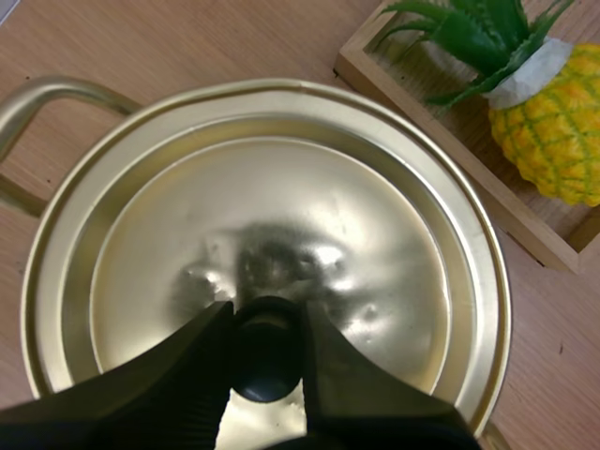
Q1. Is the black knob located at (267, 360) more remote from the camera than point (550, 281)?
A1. no

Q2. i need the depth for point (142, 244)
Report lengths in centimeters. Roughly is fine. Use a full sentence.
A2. Relative to the camera, point (142, 244) sits at a depth of 13 cm.

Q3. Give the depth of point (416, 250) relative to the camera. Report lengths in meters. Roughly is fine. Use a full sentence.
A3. Along the camera's viewing axis, point (416, 250) is 0.13 m out.

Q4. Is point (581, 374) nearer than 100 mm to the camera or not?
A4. no

